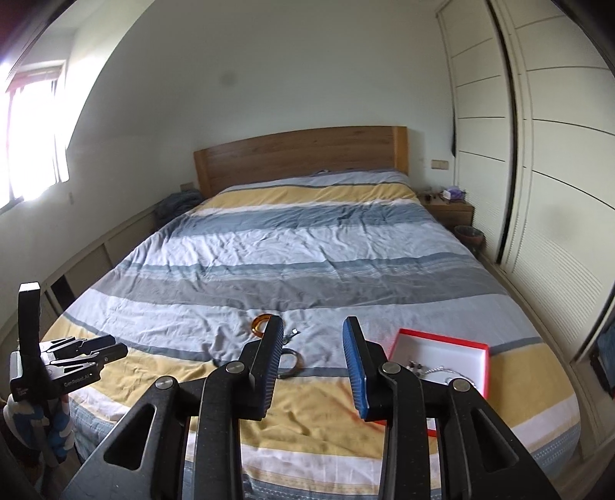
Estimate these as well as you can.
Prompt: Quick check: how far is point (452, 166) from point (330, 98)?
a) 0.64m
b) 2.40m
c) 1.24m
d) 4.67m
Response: c

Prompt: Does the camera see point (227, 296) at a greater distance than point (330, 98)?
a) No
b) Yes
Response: a

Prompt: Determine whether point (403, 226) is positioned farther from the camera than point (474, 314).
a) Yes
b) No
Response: a

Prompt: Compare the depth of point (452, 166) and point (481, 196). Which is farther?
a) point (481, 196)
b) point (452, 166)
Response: b

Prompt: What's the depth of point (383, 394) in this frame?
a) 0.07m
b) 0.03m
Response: a

